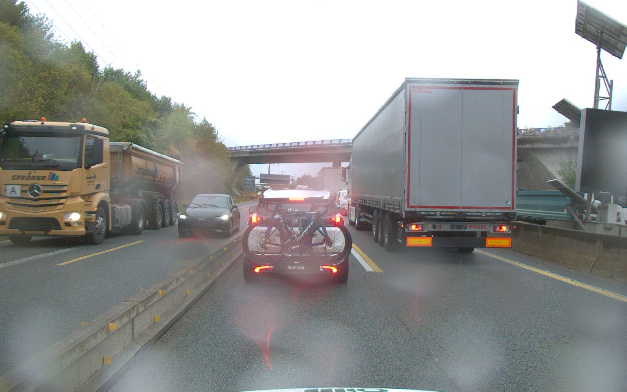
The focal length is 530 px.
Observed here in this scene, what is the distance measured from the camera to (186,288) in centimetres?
692

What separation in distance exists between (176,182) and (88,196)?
9.43m

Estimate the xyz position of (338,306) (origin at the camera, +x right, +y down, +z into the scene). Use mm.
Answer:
(282, 1571, 7674)

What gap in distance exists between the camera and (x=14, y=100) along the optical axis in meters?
23.1

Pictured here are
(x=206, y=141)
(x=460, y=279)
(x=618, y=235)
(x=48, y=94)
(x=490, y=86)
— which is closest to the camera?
(x=460, y=279)

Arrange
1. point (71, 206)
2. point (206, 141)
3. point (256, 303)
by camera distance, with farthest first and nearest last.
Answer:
point (206, 141) → point (71, 206) → point (256, 303)

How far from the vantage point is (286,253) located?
25.7 ft

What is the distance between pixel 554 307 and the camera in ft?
24.0

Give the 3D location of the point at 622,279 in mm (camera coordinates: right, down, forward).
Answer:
(5792, 1578, 10059)

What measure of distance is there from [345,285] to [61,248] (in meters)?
9.72

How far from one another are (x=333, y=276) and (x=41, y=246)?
10307mm

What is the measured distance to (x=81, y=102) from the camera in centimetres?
3698

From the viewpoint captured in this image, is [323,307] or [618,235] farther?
[618,235]

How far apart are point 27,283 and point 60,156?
7.06 m

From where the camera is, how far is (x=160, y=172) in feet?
70.4

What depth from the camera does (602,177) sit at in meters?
13.4

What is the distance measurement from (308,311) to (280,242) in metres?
1.11

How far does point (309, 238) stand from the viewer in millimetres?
8264

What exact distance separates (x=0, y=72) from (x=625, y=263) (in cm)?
2933

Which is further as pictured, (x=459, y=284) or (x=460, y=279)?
(x=460, y=279)

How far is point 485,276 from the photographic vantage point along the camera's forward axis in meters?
10.9

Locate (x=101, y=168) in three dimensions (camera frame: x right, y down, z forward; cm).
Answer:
(-630, -68, 1528)

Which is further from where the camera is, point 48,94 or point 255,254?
point 48,94
